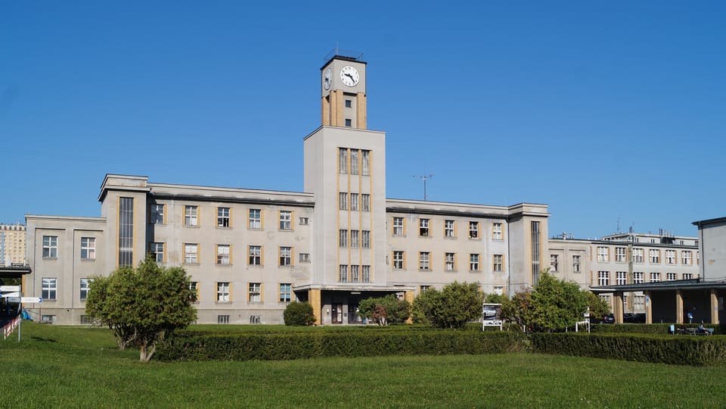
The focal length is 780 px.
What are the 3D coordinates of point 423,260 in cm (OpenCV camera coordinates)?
(545, 505, 6969)

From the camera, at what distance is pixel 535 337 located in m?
35.6

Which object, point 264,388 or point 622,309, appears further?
point 622,309

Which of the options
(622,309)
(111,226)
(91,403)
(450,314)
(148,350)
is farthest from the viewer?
(622,309)

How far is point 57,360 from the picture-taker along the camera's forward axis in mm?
27125

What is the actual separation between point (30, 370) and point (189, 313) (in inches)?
322

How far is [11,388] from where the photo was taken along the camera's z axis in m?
19.2

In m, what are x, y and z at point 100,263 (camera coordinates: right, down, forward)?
(-19.83, 4.44, 58.88)

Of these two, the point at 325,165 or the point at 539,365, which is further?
the point at 325,165

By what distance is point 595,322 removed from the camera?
223 feet

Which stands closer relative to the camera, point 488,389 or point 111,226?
point 488,389

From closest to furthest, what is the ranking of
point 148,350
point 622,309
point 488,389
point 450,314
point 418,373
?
point 488,389, point 418,373, point 148,350, point 450,314, point 622,309

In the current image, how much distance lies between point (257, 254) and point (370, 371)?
3905 cm

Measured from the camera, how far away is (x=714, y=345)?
2802cm

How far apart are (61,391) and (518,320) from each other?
3118 centimetres

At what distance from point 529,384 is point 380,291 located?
1662 inches

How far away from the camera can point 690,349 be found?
2823 centimetres

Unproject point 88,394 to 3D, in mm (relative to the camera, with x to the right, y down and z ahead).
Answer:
(-6691, 4630, 18938)

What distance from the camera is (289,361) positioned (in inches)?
1180

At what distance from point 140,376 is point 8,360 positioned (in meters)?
5.57

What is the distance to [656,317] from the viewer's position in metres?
68.1

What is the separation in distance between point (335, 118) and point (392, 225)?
10751mm

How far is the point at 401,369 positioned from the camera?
86.8 feet
